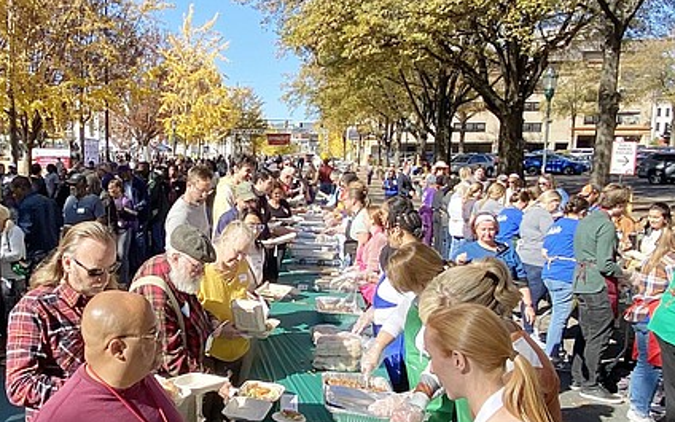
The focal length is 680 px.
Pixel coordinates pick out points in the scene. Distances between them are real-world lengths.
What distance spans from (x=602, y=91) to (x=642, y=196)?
1605 centimetres

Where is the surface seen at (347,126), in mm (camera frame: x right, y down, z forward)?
(409, -5809, 49283)

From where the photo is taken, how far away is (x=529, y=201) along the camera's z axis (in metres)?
11.6

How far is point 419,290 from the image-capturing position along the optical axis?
13.7 feet

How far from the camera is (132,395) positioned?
75.0 inches

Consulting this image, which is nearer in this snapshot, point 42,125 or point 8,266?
point 8,266

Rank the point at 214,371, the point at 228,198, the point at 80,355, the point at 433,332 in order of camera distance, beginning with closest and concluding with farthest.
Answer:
the point at 433,332
the point at 80,355
the point at 214,371
the point at 228,198

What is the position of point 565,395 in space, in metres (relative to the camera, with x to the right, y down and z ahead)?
(2.17, 1.82, 7.00)

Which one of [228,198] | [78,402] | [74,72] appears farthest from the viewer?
[74,72]

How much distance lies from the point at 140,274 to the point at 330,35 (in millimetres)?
18856

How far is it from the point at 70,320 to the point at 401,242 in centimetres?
210

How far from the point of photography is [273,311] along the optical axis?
6933 millimetres

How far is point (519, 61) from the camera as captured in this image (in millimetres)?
24689

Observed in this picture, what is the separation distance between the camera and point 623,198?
8570mm

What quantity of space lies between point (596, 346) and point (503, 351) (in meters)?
5.39

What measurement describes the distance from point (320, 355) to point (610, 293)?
338 cm

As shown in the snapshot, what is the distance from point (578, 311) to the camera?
741cm

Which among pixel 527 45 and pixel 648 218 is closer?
pixel 648 218

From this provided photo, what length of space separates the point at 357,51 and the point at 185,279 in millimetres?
18558

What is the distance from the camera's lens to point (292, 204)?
59.8 feet

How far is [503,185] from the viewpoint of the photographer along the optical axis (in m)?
11.2

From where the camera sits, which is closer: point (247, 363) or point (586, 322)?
point (247, 363)

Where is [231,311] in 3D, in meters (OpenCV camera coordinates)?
(-0.71, 0.67, 4.44)
